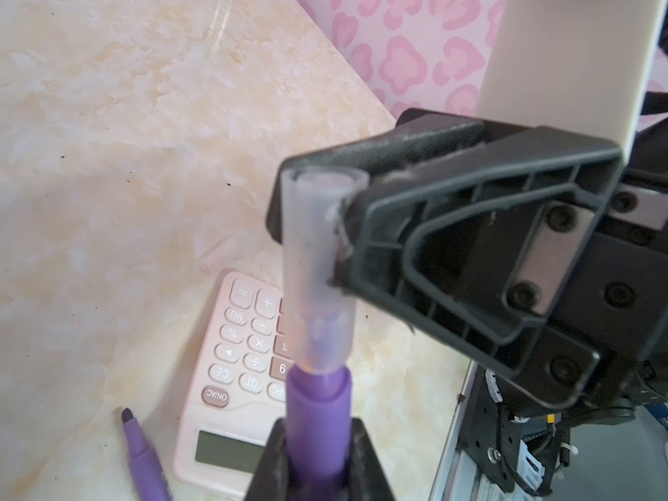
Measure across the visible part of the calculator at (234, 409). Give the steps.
True span ≈ 13.9 cm
Edge pixels: (210, 491), (271, 285)
Span in pixels = √((271 - 210)² + (491 - 285)²) = 215 px
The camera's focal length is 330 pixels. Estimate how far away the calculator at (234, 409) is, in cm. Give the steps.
Distance from the camera = focal length · true span / span in pixels = 330 · 13.9 / 215 = 21.3 cm
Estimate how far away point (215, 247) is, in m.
0.290
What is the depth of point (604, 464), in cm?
44.1
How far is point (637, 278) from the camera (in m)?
0.091
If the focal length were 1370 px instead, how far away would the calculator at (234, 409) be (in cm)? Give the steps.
Distance from the camera = focal length · true span / span in pixels = 1370 · 13.9 / 215 = 88.6 cm
